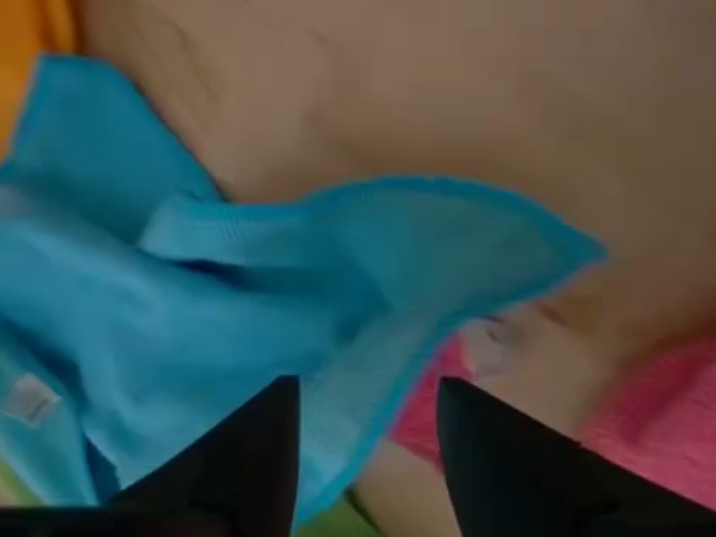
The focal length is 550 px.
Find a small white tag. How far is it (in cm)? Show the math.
Location: (31, 399)
Edge pixels: (11, 387), (45, 415)
Apparent size = sqrt((45 - 11)^2 + (415 - 387)^2) = 44 px
True size ≈ 2.2 cm
Depth = focal length * true size / apparent size = 550 * 2.2 / 44 = 27.5 cm
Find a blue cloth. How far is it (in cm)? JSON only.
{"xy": [149, 297], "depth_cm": 21.2}
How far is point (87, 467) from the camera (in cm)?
27.8
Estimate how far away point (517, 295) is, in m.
0.17
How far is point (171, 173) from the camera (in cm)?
22.9
